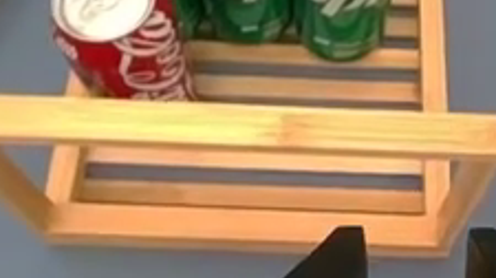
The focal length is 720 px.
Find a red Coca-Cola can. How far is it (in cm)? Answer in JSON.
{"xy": [115, 27], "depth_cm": 37.6}
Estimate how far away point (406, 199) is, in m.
0.471
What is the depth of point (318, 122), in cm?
31.1
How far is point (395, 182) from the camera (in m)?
0.478
